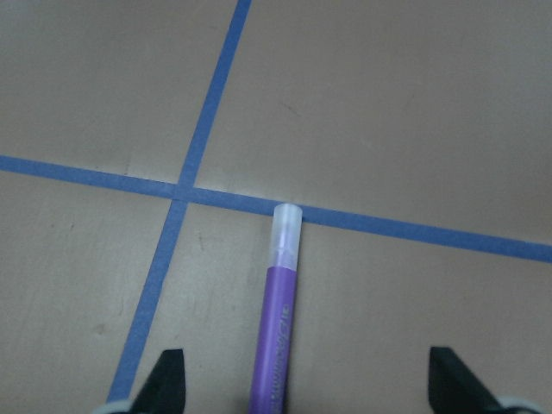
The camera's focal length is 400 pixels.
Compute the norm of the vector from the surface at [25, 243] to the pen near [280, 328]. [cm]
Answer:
15.5 centimetres
